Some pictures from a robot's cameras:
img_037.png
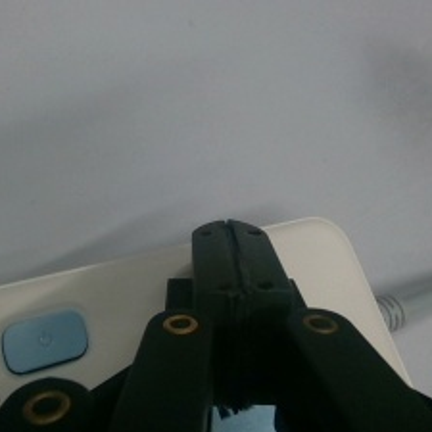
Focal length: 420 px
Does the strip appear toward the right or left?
Left
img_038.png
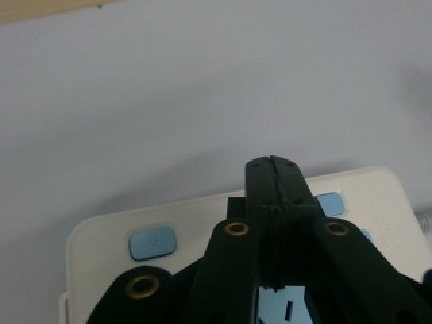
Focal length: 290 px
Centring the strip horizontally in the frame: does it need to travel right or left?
Left
